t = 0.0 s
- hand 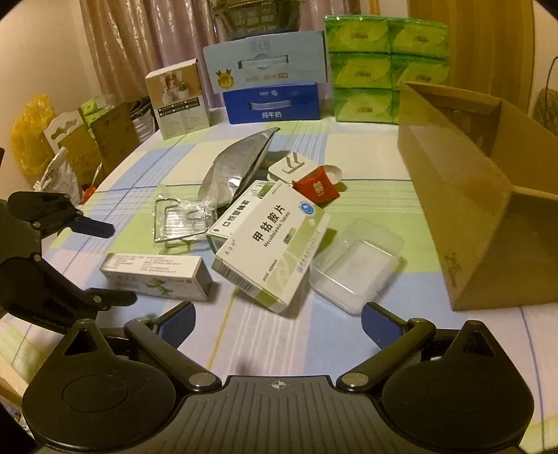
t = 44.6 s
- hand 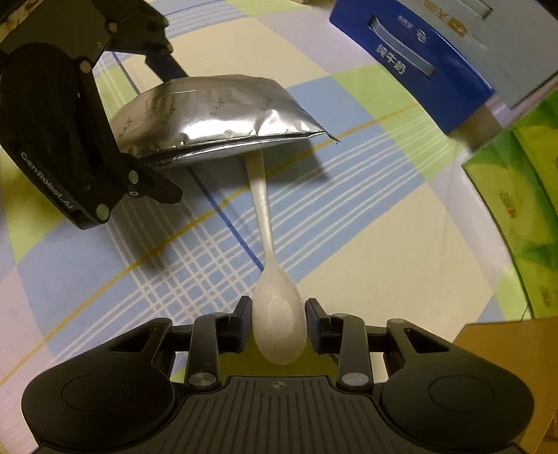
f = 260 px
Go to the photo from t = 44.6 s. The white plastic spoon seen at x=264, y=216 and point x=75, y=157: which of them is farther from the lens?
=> white plastic spoon seen at x=264, y=216
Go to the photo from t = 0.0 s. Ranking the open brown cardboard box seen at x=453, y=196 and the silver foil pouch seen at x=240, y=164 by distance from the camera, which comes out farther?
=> silver foil pouch
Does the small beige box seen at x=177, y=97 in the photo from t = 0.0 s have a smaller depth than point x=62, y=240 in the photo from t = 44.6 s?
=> No.
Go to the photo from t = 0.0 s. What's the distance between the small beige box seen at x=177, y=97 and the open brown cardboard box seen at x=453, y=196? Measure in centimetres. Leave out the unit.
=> 60.8
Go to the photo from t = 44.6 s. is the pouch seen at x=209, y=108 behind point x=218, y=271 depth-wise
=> No.
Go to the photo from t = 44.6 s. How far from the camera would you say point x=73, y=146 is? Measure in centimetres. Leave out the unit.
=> 6.7
